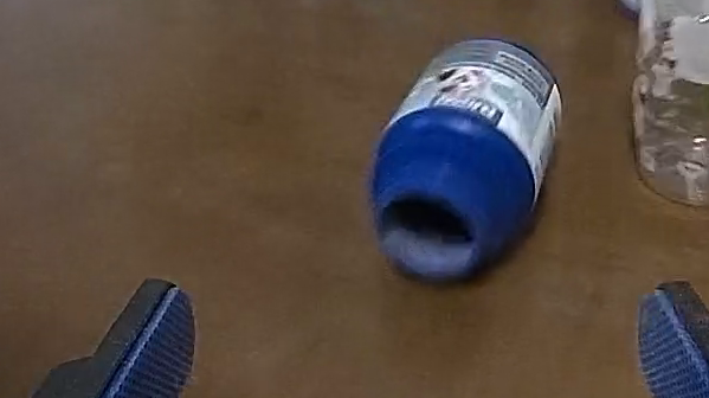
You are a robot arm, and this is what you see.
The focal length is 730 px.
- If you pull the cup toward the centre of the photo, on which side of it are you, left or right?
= left
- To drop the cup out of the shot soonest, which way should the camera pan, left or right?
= left
